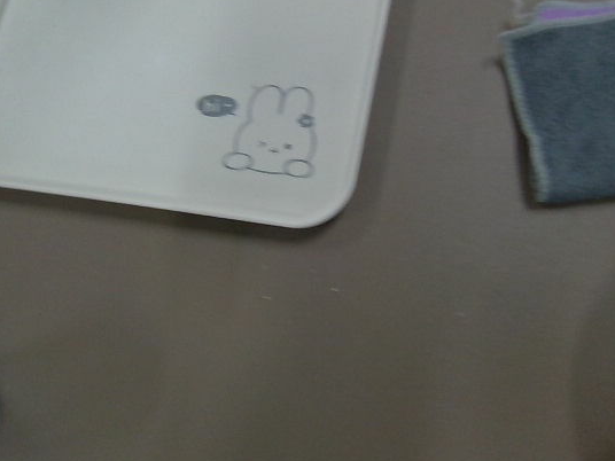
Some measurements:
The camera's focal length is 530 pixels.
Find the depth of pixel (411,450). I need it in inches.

Approximately 11.6in

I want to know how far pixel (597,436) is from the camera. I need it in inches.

Approximately 11.1in

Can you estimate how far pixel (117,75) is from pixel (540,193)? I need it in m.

Approximately 0.294m

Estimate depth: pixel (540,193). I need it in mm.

Approximately 308mm

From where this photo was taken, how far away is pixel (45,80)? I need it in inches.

Approximately 15.3in

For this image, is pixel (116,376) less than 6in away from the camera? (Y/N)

N

